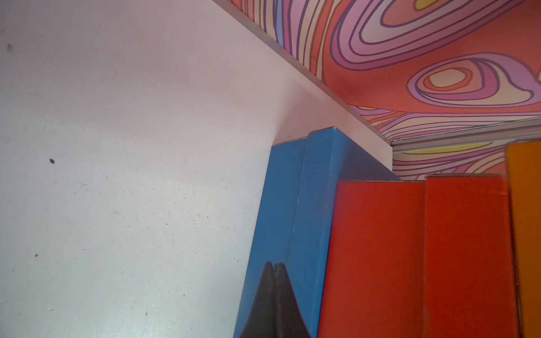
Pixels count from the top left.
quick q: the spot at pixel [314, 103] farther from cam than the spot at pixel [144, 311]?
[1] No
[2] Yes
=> [2]
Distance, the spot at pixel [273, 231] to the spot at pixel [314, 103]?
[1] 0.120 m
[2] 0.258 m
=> [2]
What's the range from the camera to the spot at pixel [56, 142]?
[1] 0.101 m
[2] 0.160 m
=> [2]
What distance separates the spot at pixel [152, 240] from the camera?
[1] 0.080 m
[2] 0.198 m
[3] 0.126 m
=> [2]
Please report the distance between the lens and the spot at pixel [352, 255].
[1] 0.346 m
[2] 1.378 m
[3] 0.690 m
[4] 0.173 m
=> [4]
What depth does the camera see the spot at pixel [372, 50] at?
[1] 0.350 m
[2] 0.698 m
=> [1]
